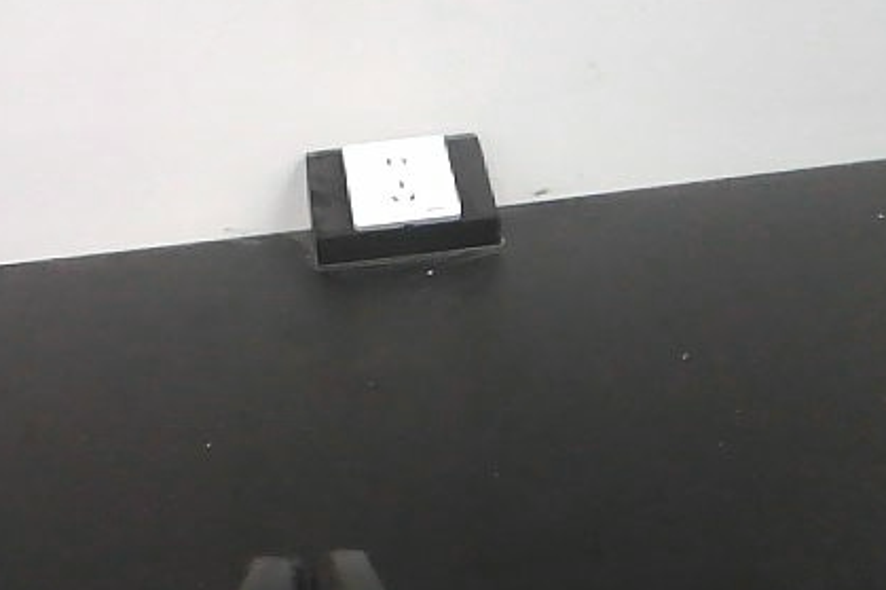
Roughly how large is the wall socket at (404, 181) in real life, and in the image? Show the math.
True size ≈ 8.6 cm
Endpoints: (346, 189), (453, 176)
Size in the image = √((453 − 346)² + (189 − 176)²) = 108 px
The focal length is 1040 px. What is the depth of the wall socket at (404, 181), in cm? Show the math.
Distance = focal length × true size ÷ size in the image = 1040 × 8.6 ÷ 108 = 82.8 cm
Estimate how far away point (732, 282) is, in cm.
71.4
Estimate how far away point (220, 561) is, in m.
0.501
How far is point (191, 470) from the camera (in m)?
0.574
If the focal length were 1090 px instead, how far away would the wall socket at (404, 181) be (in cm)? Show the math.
Distance = focal length × true size ÷ size in the image = 1090 × 8.6 ÷ 108 = 86.8 cm
